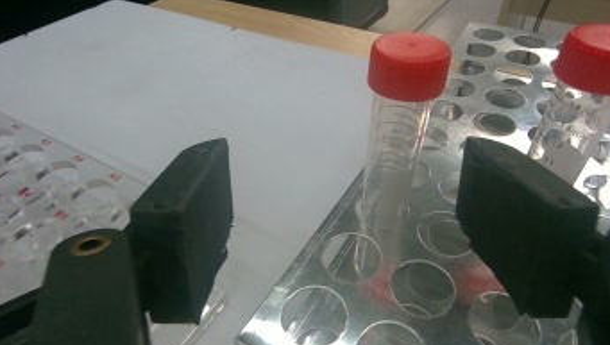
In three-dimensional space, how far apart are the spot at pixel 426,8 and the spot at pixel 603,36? about 2442 mm
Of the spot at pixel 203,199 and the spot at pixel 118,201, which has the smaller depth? the spot at pixel 203,199
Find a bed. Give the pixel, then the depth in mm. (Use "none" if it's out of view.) none
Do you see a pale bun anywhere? nope
